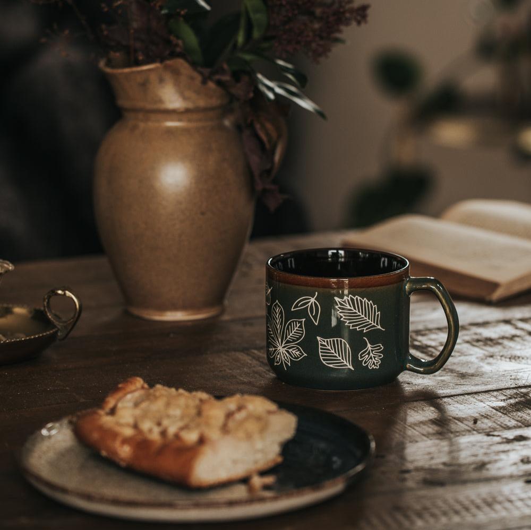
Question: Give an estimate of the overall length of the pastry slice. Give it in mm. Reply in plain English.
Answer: Approximately 128 millimeters.

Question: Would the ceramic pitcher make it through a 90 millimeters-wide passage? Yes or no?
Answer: No.

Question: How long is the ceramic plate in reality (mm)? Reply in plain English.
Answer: Maybe 198 millimeters.

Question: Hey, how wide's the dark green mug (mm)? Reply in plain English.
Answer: Approximately 139 millimeters.

